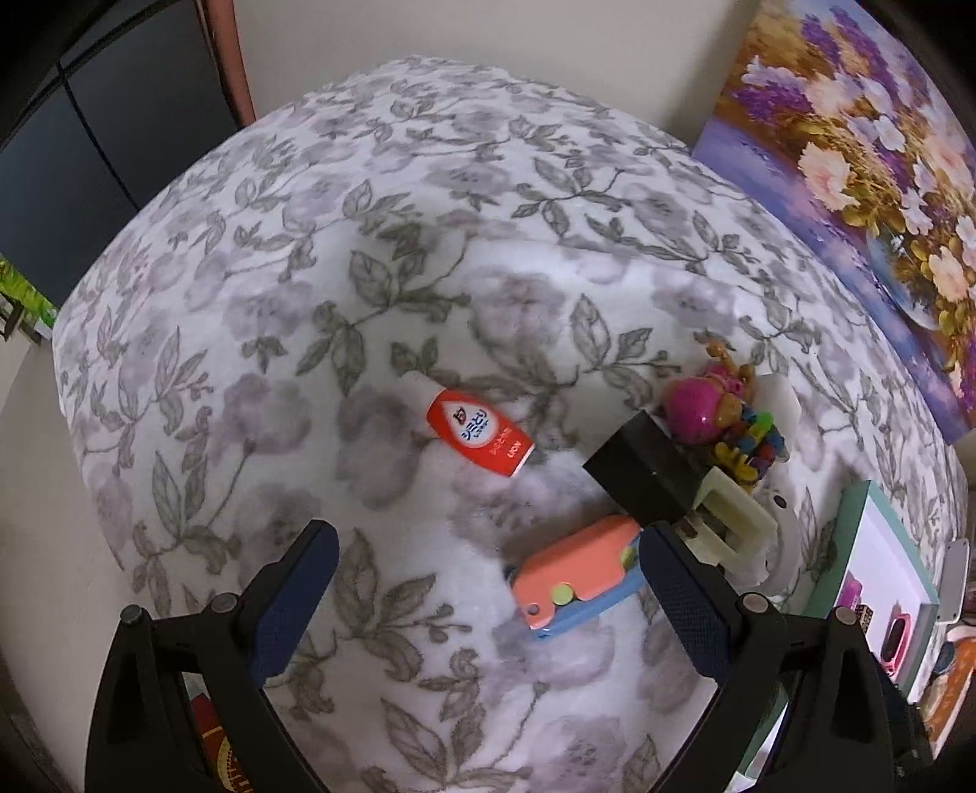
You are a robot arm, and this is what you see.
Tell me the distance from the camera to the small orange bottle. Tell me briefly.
About 17.7 cm from the camera.
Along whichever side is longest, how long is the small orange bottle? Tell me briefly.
I'd say 7.5 cm.
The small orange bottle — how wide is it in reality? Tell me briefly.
About 2.6 cm across.
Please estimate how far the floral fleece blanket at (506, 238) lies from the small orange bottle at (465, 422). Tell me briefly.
It's about 13.5 cm.
